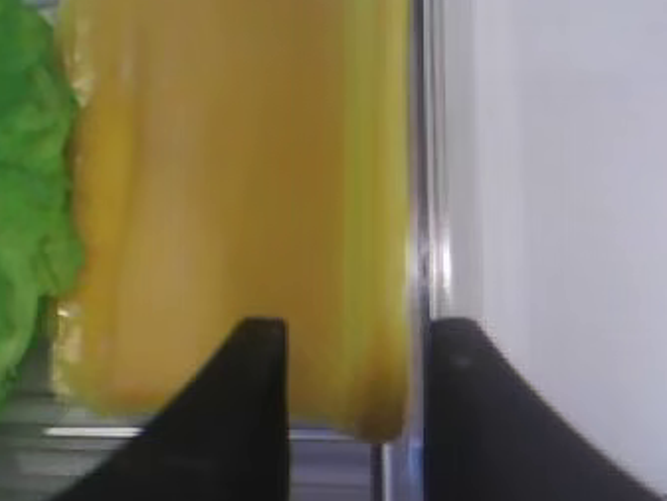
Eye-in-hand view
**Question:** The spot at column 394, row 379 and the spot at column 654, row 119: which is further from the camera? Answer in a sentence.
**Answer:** Of the spot at column 394, row 379 and the spot at column 654, row 119, the one farther from the camera is the spot at column 654, row 119.

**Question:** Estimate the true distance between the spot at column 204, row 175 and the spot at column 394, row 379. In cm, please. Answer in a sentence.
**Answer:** Going straight from the spot at column 204, row 175 to the spot at column 394, row 379 covers 6.8 centimetres.

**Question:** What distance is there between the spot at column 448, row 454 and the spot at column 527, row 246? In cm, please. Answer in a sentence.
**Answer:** A string stretched from the spot at column 448, row 454 to the spot at column 527, row 246 would measure 10.2 centimetres.

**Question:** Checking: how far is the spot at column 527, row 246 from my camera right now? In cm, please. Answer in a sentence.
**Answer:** In camera coordinates, the spot at column 527, row 246 has a depth of 19.5 centimetres.

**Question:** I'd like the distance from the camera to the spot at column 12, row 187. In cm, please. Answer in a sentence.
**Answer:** The distance from the camera to the spot at column 12, row 187 comes out to 19.7 centimetres.

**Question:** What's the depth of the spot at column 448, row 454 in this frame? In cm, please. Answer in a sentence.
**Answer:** Seen from the camera, the spot at column 448, row 454 lies at a depth of 9.8 centimetres.

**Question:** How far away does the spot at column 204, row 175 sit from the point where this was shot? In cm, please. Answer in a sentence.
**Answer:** The range from the camera to the spot at column 204, row 175 is 17.6 centimetres.

